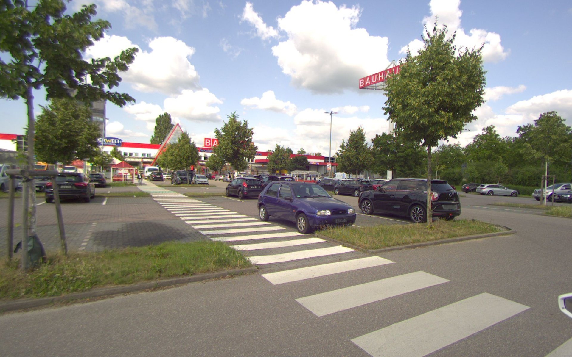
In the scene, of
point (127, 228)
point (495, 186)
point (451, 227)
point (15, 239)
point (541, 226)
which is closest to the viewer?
point (15, 239)

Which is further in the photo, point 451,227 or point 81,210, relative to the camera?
point 81,210

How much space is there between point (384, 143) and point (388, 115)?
27106 mm

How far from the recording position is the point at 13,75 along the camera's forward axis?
396 cm

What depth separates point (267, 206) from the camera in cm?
960

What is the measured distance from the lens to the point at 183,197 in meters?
18.0

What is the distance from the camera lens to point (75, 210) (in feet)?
35.9

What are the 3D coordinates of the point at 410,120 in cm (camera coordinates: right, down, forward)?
(310, -148, 746)

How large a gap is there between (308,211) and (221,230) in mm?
2362

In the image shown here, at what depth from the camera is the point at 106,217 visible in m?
9.53

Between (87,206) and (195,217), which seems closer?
(195,217)

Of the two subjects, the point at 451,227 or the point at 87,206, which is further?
the point at 87,206

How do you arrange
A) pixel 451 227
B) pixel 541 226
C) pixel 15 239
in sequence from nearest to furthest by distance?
pixel 15 239 → pixel 451 227 → pixel 541 226

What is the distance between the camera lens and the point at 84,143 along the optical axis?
1723 centimetres

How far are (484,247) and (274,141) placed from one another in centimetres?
3999

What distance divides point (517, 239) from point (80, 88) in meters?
9.88

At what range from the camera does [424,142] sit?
28.2ft

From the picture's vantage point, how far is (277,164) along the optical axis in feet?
146

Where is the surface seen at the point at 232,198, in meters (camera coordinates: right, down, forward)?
(-3.48, 1.08, 18.26)

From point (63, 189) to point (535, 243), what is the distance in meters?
18.0

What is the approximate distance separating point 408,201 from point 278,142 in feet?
119

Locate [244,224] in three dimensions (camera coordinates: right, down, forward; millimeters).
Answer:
(-1327, 1268, 8841)

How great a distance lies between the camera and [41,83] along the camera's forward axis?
4.23 m
